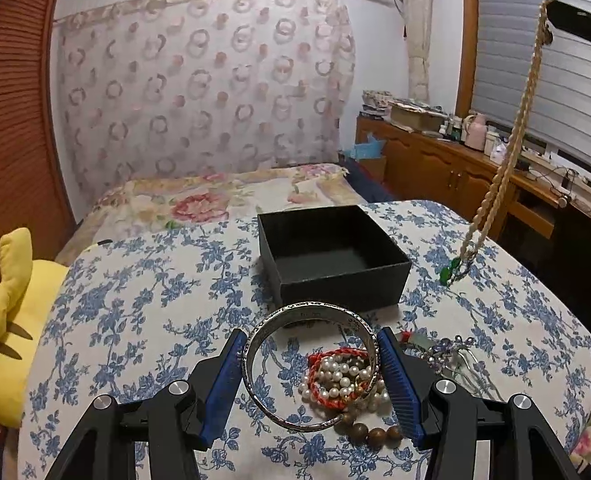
> Locate a flowered cloth with one point.
(134, 308)
> The spot at (164, 110) vs the spot at (406, 300): is the first one farther from the camera? Write 1 for yes and 0 for no.
1
> Less than 70 centimetres between the lens and the black box? Write 1 for yes and 0 for no.
1
> Estimate the true distance between the spot at (398, 308) and the spot at (115, 259). A rough figure will do. Reply in plain English.
The actual distance between the spot at (398, 308) and the spot at (115, 259) is close to 38 centimetres.
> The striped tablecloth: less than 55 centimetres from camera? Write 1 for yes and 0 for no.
The camera can't see the striped tablecloth from here.
